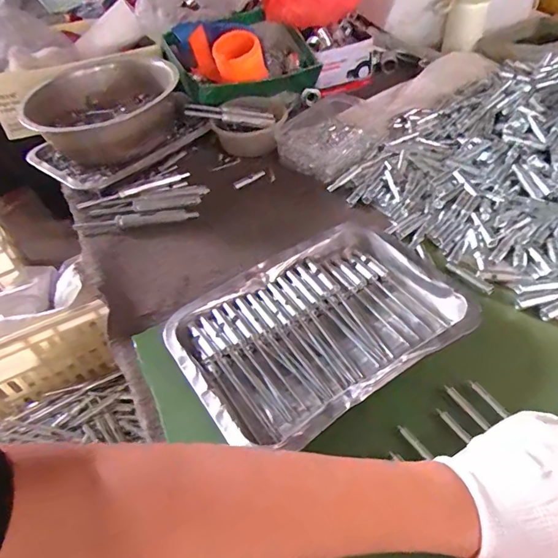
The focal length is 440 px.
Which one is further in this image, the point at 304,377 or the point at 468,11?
the point at 468,11

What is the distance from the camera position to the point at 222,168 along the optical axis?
663 mm

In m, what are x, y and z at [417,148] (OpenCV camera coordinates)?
(0.191, -0.180, 0.607)

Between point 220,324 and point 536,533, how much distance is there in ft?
0.929

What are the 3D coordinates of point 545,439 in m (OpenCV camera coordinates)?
(0.178, 0.107, 0.295)

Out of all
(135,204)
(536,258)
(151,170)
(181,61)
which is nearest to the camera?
(536,258)

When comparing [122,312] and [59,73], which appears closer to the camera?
[122,312]

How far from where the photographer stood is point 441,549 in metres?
0.247

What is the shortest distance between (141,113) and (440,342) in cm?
45.7

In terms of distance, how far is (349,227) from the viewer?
492mm

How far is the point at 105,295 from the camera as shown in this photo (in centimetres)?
47.5

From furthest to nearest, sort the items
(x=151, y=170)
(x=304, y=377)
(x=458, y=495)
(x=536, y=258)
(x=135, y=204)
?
1. (x=151, y=170)
2. (x=135, y=204)
3. (x=536, y=258)
4. (x=304, y=377)
5. (x=458, y=495)

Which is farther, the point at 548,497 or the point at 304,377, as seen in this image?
the point at 304,377

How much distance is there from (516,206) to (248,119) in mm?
392

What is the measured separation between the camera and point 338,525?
25.1cm

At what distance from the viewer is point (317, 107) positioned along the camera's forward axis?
0.666 m

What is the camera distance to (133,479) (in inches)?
10.47

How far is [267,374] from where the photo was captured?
0.398 m

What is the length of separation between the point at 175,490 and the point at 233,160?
505 millimetres

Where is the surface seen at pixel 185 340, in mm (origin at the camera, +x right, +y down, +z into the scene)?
(-90, 59, 425)

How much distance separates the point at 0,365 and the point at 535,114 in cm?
96.4

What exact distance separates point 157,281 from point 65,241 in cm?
107.3

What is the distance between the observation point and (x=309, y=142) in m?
0.653
